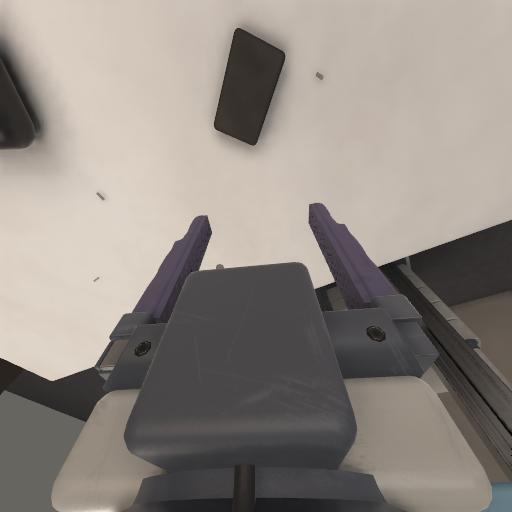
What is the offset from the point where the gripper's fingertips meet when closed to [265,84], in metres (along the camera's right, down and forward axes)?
(0.007, -0.141, 0.037)

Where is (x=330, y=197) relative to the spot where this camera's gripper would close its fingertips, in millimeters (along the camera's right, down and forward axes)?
(100, -50, 111)

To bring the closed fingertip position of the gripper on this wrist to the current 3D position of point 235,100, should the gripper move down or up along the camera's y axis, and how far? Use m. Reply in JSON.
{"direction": "up", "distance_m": 0.131}

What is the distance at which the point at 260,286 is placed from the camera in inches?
1.77

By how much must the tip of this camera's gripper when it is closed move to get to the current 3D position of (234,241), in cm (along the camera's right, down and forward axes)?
(-3.6, 0.7, 15.5)

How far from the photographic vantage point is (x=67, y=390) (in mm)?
2354

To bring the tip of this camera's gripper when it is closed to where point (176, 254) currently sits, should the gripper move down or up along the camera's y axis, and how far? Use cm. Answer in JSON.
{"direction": "down", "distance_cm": 3.0}

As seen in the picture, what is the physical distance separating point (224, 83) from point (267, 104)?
0.154 ft

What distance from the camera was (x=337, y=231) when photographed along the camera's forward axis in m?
0.12

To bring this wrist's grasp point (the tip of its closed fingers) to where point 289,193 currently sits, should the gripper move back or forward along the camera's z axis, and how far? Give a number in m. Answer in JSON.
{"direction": "forward", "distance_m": 0.110}

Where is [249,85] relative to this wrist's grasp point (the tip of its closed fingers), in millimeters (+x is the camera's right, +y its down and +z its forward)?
(-9, -141, 37)

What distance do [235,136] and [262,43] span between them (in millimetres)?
80

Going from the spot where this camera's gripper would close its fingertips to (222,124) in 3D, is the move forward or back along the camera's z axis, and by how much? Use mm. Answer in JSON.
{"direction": "forward", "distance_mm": 57}

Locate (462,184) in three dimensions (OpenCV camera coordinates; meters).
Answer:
(0.268, -0.093, 0.262)

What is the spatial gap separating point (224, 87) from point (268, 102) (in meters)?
0.05

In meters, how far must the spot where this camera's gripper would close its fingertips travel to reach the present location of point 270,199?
0.13

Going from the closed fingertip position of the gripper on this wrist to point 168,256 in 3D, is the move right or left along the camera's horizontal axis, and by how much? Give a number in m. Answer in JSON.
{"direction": "left", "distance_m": 0.053}

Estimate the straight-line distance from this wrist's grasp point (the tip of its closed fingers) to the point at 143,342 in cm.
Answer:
12.4

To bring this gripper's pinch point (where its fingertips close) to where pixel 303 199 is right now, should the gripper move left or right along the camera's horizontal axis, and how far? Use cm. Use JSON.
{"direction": "right", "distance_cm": 6.4}

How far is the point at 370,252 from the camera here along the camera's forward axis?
12.75 inches
